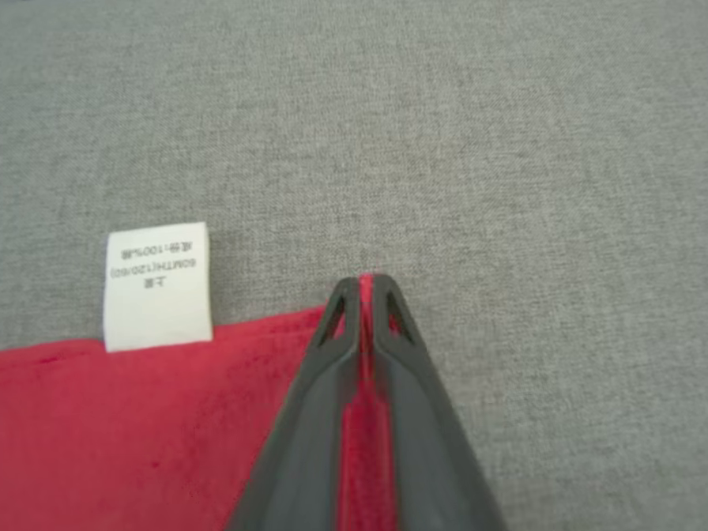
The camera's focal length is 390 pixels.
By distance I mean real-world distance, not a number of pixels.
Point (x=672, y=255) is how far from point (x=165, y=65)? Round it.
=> 19 centimeters
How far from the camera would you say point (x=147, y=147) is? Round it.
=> 13 centimeters
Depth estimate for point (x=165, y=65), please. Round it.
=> 14 centimeters
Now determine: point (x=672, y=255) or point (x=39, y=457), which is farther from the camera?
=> Point (x=672, y=255)
